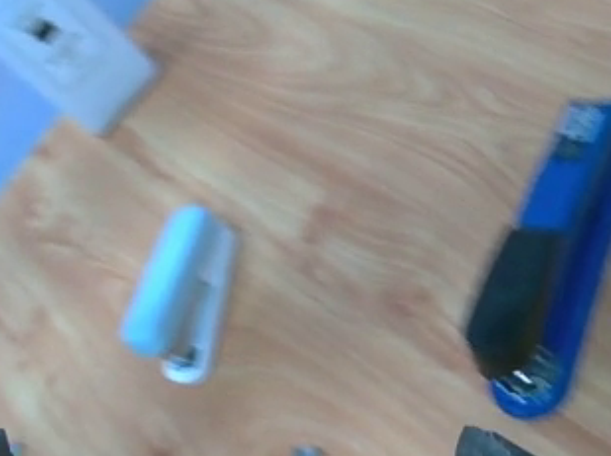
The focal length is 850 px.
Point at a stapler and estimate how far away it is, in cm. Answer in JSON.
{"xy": [530, 308], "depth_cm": 34.8}
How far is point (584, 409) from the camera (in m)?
0.375
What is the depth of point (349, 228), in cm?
49.5
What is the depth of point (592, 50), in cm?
44.7
